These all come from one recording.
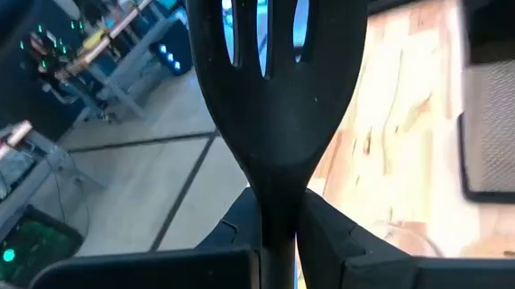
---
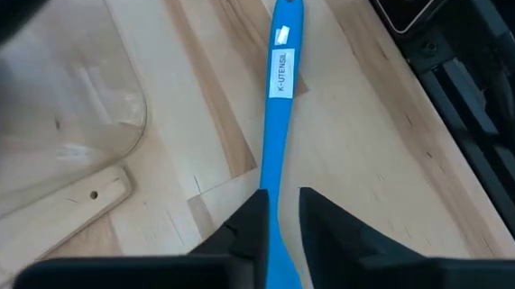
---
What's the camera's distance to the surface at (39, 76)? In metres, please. 0.2 meters
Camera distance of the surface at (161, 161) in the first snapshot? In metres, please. 2.6 meters
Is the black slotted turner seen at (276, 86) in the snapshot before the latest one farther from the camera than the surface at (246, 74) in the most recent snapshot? No
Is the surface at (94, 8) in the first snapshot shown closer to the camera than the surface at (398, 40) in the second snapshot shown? No
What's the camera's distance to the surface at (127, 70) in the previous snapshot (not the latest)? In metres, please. 3.7 meters
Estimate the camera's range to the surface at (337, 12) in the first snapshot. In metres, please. 0.1 meters
